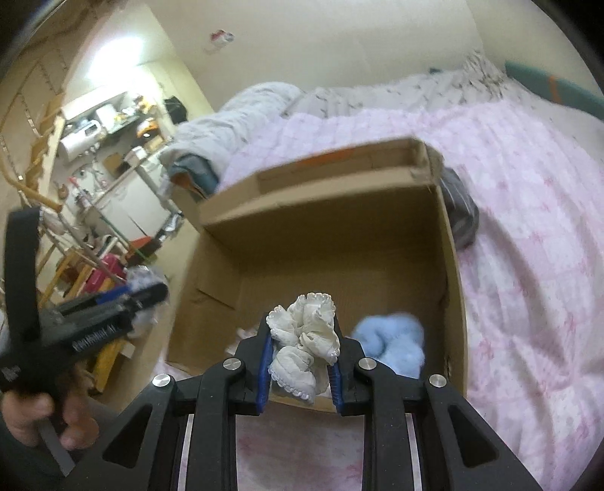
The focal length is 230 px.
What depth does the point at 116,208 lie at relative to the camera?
1.845 m

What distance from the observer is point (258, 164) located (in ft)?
1.959

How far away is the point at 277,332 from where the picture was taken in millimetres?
104

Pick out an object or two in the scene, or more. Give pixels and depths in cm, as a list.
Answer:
- cream frilly cloth (306,332): 9.7 cm
- box (449,264): 15.1 cm

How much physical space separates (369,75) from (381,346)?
1.617 m

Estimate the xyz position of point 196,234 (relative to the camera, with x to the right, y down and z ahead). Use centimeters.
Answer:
(-89.5, -23.7, 185.1)

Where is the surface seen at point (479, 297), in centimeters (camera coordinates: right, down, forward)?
(21.0, 4.1, 21.0)

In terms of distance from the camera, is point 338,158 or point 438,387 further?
point 338,158

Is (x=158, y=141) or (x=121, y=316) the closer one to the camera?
(x=121, y=316)

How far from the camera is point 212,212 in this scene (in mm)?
309

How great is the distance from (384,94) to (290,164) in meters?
0.764

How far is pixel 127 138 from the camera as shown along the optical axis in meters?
2.151

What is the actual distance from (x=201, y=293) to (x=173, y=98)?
11.382ft

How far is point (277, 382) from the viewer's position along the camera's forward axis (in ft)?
0.285

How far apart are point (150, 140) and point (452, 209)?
126.72 inches

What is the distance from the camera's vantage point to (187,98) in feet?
8.196

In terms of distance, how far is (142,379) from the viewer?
983 mm

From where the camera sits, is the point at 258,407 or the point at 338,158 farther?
the point at 338,158
